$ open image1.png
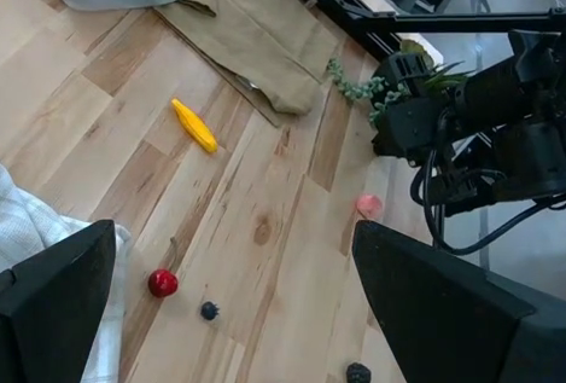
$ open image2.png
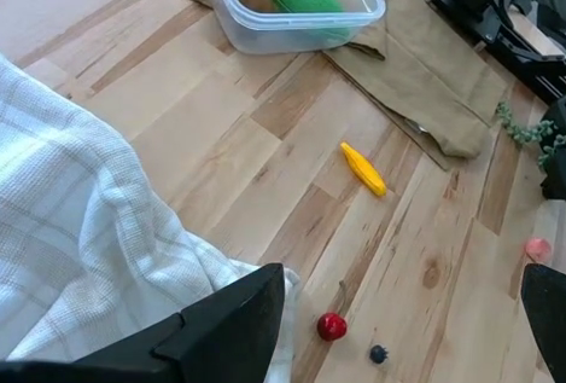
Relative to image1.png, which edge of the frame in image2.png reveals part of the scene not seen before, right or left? left
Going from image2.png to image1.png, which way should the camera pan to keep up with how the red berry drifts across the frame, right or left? left
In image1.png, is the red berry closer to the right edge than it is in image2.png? no
